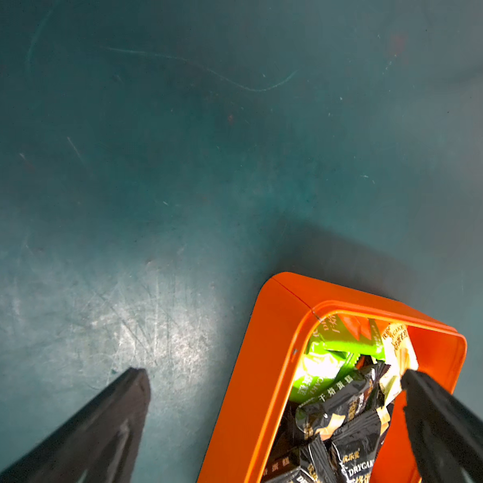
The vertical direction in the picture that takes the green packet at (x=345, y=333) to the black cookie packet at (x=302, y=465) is down.
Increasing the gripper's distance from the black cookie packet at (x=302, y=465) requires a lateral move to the left.
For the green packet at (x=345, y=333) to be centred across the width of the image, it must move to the left.
